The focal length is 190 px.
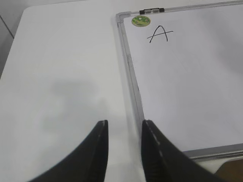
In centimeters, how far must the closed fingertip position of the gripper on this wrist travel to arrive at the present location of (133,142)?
24.7

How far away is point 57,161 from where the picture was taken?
1.091 ft

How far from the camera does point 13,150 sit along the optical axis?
34.2 centimetres

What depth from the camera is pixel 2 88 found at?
42.5 cm

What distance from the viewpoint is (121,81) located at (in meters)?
0.44

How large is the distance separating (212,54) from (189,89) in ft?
0.45

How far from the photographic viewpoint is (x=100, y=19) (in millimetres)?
593

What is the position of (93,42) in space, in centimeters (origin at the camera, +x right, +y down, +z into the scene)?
(-8.2, -12.3, 52.7)

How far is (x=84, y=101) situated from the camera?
40.8 centimetres

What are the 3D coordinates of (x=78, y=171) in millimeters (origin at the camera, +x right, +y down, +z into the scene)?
(-16, 30, 66)

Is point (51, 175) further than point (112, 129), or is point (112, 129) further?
point (112, 129)

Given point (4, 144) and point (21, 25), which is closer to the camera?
point (4, 144)

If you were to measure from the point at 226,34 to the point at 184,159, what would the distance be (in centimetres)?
56.0

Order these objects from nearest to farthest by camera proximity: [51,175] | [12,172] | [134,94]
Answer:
[51,175] → [12,172] → [134,94]

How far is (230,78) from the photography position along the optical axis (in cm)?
44.3

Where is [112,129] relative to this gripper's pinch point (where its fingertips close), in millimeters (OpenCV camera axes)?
(-22, 54, 250)

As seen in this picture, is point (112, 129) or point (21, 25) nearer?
point (112, 129)

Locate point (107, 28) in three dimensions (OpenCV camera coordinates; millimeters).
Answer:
(-45, -173, 565)

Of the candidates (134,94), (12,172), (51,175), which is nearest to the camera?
(51,175)

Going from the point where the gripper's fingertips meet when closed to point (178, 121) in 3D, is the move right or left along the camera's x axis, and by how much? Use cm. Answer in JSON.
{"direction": "right", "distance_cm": 11.1}

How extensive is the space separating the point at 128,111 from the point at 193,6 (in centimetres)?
44.9

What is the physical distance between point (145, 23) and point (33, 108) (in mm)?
391

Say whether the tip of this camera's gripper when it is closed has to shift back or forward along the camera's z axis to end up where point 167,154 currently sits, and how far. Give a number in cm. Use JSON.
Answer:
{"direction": "back", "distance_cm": 4.1}

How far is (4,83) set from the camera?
434 mm

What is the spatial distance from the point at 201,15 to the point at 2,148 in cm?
62.2

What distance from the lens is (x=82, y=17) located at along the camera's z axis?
23.47 inches

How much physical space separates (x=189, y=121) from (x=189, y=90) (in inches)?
3.08
